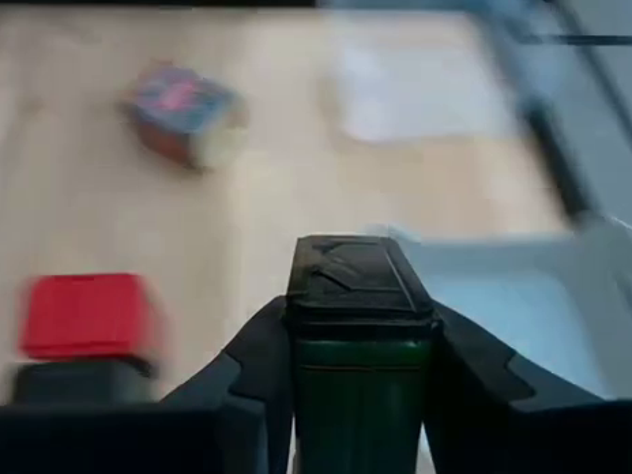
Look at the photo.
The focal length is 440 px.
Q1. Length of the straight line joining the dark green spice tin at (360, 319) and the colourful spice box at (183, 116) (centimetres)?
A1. 32.5

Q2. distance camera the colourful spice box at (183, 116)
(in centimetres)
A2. 36.4

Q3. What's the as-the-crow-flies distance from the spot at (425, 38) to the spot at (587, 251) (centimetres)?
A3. 30.8

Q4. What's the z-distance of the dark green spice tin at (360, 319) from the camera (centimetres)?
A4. 8.4

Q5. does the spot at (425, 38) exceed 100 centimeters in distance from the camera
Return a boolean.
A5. false

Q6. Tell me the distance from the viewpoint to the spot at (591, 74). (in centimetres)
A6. 173.8

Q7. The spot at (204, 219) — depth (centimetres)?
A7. 36.8

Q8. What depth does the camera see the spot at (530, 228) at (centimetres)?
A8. 39.2

